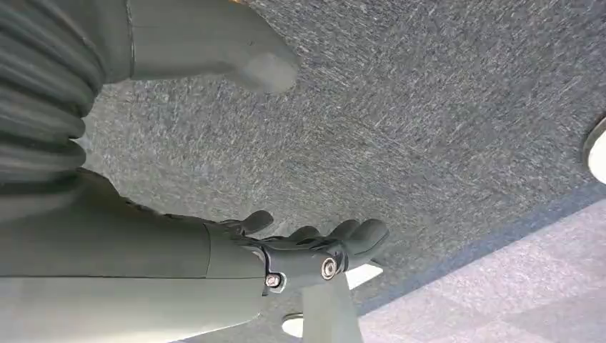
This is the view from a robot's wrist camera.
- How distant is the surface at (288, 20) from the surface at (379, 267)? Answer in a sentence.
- The vector from the surface at (379, 267) to the surface at (288, 20) has a length of 32.8 inches.
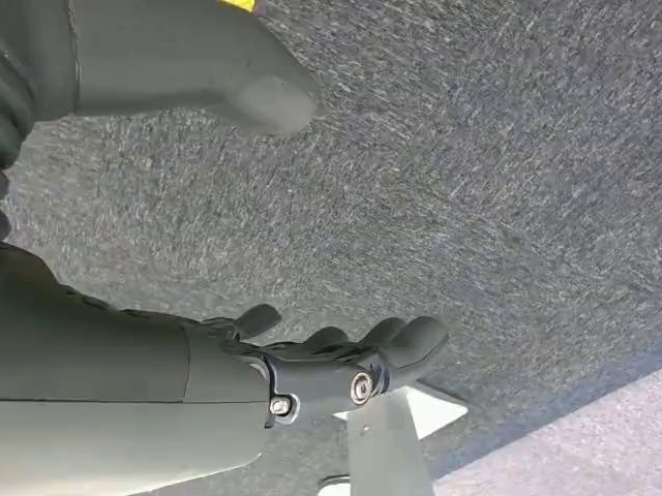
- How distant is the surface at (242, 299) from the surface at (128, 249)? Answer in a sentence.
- The vector from the surface at (128, 249) to the surface at (242, 299) has a length of 10.0 inches.
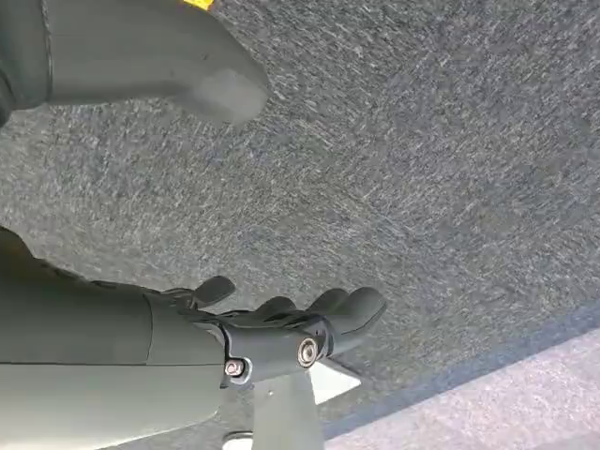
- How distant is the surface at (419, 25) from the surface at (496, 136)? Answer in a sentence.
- The vector from the surface at (496, 136) to the surface at (419, 25) has a length of 9.0 inches.
